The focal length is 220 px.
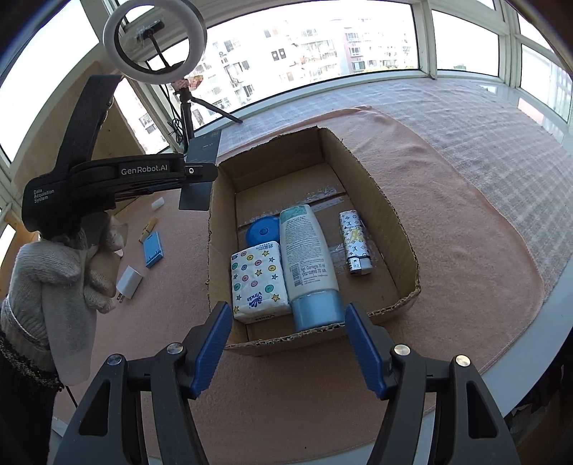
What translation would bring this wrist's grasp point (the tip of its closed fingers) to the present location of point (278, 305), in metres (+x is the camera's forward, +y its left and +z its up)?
(0.058, 0.009, -0.013)

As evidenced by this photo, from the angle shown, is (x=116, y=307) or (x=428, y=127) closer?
(x=116, y=307)

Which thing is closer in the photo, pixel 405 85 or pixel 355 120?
pixel 355 120

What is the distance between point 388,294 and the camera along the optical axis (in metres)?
0.191

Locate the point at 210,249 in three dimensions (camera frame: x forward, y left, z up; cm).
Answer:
(20.9, 7.6, -0.1)

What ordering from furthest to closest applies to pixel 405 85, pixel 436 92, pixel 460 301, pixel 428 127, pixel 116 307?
pixel 405 85
pixel 436 92
pixel 428 127
pixel 116 307
pixel 460 301

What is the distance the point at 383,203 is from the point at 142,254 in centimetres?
39.3

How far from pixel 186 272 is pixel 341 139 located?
338 millimetres

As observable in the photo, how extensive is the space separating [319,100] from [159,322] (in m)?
0.612

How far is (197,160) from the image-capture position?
214 millimetres

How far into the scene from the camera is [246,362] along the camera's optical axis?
200 millimetres

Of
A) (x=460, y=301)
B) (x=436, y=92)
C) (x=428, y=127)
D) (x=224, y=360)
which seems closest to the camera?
(x=460, y=301)

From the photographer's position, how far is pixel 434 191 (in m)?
0.243

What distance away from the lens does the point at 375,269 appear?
0.681 ft

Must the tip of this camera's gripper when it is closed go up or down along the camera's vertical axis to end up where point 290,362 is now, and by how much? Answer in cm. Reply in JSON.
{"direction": "down", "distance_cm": 7.1}

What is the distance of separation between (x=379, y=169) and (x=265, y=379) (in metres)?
0.306

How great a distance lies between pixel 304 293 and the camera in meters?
0.184

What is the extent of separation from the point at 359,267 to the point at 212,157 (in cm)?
18.4

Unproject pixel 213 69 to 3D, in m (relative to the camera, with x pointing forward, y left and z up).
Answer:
(0.618, 0.291, 0.700)

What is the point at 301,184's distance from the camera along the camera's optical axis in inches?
12.06

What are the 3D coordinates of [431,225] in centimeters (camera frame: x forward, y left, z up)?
(22.1, -16.9, 2.7)

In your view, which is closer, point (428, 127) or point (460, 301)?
point (460, 301)

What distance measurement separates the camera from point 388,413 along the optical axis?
0.048 metres

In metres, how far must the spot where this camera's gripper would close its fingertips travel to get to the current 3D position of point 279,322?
0.088

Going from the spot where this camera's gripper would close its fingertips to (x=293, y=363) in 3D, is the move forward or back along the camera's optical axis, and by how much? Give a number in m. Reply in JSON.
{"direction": "forward", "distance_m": 0.059}

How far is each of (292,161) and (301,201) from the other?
7.5cm

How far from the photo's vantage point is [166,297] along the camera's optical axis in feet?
0.900
